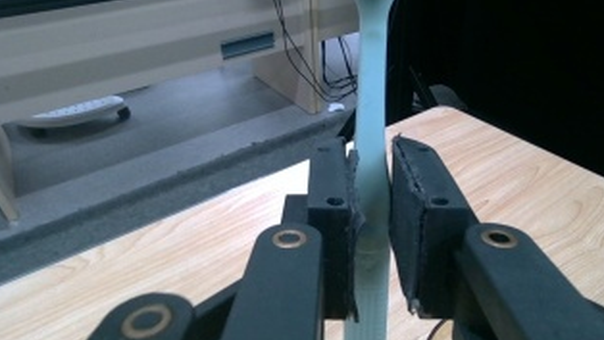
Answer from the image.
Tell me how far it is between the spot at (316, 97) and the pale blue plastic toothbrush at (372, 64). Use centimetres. 165.6 centimetres
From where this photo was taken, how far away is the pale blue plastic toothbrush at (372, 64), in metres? 0.093 metres
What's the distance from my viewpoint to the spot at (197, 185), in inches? 57.8 inches
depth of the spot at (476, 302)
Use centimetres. 7.0 centimetres
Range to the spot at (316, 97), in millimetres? 1725 millimetres
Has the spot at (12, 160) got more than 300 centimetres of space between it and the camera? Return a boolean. false
